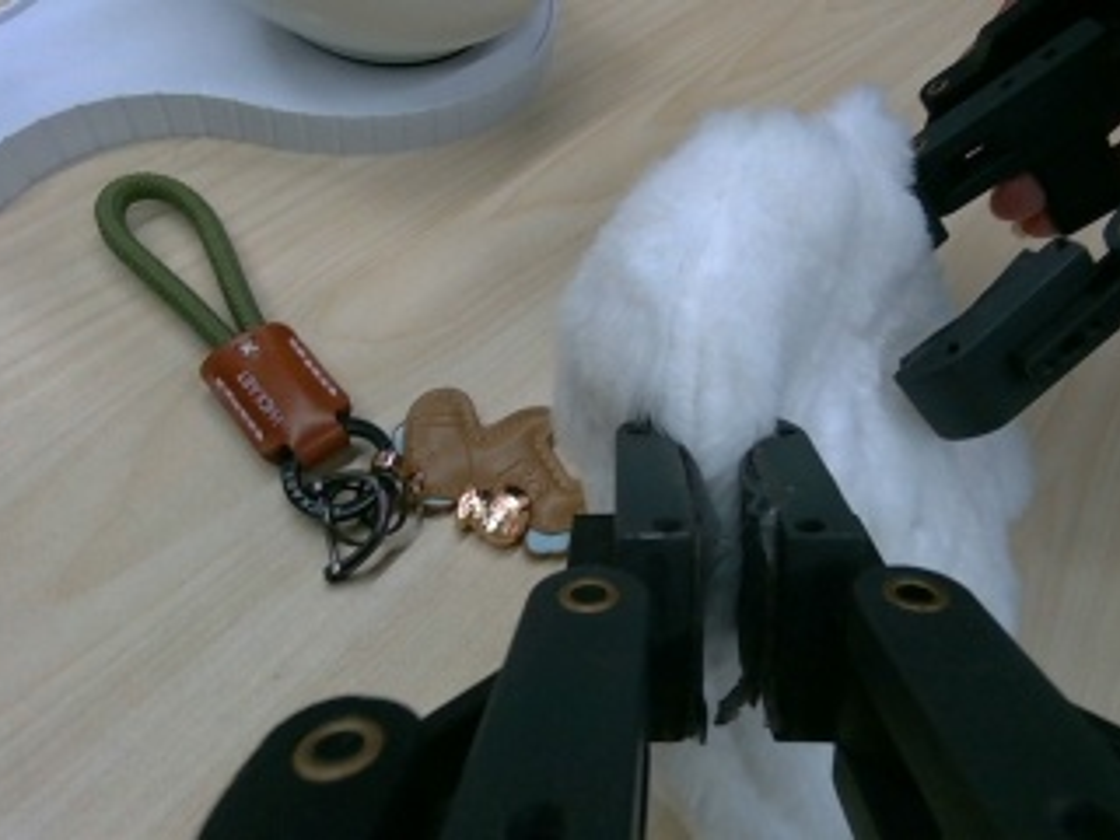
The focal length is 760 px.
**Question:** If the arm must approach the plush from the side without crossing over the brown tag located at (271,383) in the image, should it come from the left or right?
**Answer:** right

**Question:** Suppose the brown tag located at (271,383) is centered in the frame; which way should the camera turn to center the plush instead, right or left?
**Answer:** right

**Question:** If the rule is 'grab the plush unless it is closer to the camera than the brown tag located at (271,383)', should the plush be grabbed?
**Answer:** no

